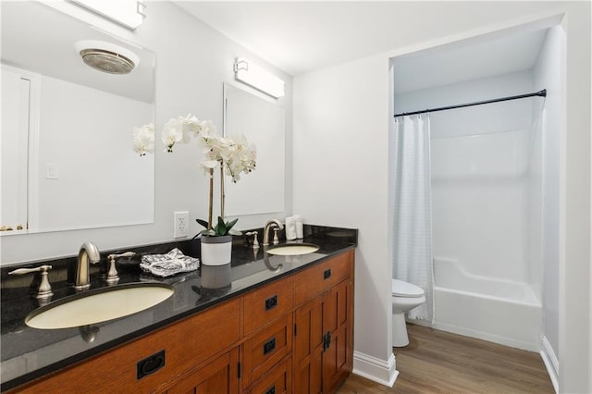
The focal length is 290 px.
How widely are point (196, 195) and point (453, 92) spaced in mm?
2821

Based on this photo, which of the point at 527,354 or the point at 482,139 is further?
the point at 482,139

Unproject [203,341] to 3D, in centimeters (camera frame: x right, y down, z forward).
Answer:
(-30, 47, 96)

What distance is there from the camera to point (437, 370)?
82.4 inches

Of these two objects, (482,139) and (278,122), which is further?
(482,139)

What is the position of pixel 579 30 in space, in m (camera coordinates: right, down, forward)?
(1.43, -0.84, 1.48)

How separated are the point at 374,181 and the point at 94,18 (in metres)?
1.75

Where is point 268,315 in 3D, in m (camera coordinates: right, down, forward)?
(-0.12, 0.51, 1.26)

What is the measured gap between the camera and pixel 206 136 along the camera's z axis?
1.36 meters

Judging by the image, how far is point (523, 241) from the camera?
2.79 m

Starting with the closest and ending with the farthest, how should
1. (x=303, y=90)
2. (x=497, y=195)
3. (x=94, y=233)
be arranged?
(x=94, y=233) → (x=303, y=90) → (x=497, y=195)

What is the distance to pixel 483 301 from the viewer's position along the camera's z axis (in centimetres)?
253

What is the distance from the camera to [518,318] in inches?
94.5

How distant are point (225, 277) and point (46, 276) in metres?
0.61

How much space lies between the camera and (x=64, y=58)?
3.79 feet

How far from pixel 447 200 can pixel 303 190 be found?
1.75 metres

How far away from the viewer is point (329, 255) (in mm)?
1714

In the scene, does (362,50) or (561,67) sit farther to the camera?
(362,50)

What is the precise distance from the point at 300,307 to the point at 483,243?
242 centimetres

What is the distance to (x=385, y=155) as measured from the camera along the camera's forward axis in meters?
2.02

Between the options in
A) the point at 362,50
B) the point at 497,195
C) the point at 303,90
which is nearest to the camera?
the point at 362,50

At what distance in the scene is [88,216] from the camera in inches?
47.8

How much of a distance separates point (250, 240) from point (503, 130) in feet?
8.81
